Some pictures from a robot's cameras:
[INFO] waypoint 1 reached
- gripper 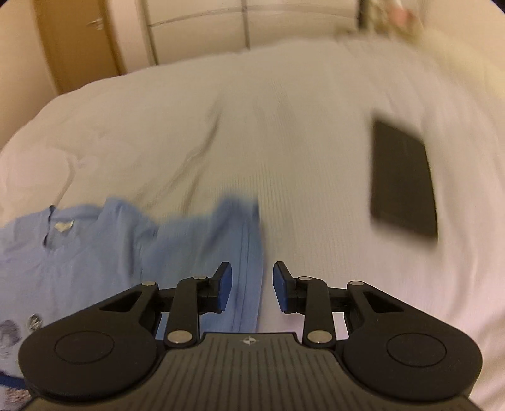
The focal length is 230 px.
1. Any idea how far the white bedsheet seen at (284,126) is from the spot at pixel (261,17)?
160 centimeters
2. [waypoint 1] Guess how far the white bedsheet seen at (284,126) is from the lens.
25 centimeters
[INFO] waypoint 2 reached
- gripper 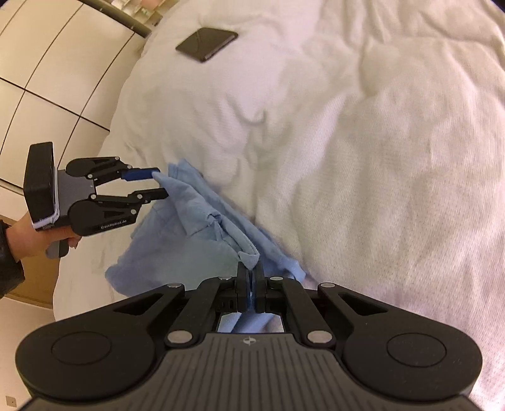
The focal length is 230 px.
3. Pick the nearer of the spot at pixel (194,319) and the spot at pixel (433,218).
The spot at pixel (194,319)
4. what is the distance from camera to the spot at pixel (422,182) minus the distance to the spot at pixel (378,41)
-5 centimeters
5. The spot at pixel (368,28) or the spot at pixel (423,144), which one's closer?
The spot at pixel (423,144)
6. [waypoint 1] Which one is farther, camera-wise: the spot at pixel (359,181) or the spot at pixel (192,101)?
The spot at pixel (192,101)
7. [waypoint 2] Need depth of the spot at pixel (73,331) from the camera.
5 centimeters
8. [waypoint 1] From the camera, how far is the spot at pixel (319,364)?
5 centimeters
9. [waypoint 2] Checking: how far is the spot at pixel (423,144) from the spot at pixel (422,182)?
4 centimeters
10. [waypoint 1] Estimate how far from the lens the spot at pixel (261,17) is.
121 centimeters
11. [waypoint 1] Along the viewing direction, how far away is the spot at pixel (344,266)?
15 centimeters
